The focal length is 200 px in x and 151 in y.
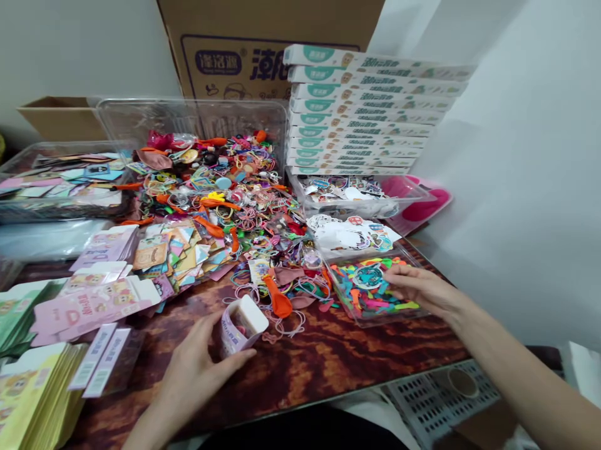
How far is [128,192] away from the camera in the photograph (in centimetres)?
53.0

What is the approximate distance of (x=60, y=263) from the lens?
34.8cm

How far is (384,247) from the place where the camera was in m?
0.514

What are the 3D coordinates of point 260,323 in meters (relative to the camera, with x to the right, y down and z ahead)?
(-0.056, 0.179, 0.266)

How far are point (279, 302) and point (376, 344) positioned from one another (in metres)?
0.193

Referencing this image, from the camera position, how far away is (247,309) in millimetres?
282

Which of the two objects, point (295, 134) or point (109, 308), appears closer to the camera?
point (109, 308)

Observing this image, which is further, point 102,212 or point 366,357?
point 102,212

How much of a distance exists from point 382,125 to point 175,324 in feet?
2.342

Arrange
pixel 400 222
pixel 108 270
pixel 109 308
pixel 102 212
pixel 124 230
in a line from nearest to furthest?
pixel 109 308
pixel 108 270
pixel 124 230
pixel 102 212
pixel 400 222

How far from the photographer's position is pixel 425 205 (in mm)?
849

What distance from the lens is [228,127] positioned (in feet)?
1.990

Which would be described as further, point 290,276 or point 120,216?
point 120,216

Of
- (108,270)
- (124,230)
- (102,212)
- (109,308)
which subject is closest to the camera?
(109,308)

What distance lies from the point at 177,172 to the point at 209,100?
284 millimetres

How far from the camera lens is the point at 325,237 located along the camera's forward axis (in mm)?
481

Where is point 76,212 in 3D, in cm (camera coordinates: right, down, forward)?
(-60.2, -4.5, 43.7)

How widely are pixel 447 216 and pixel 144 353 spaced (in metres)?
1.102

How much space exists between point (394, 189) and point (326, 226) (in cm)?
32.0

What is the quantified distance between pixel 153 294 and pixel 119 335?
8.9 cm

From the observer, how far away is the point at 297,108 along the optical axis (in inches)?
17.16

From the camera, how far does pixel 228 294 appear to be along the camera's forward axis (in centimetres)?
39.7

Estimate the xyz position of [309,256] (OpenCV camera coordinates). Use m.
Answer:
(0.017, 0.096, 0.461)
